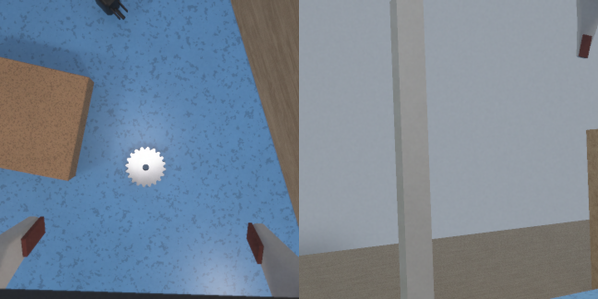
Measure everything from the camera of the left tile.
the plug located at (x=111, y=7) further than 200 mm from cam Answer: yes
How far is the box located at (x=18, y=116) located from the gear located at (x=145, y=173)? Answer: 164 mm
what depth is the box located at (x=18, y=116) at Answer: 361 mm
